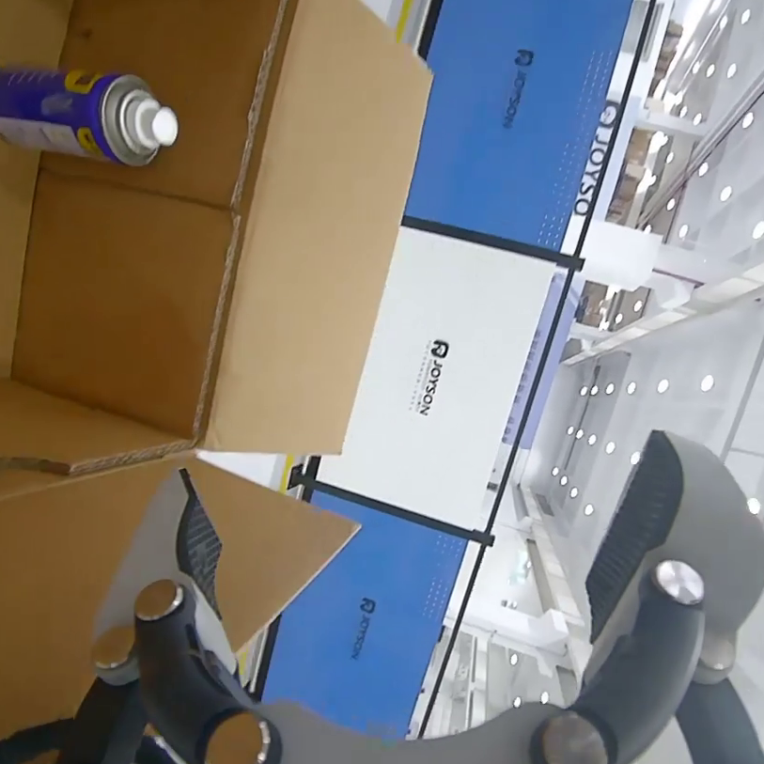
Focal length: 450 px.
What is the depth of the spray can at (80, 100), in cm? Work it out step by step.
Real size: about 4.5 cm
Edge pixels: (76, 154), (83, 70)
Size in pixels = sqrt((83 - 76)^2 + (154 - 70)^2) = 84 px
Distance = focal length * real size / size in pixels = 450 * 4.5 / 84 = 24.1 cm
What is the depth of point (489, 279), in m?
2.350
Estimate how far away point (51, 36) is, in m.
0.259
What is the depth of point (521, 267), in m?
2.319
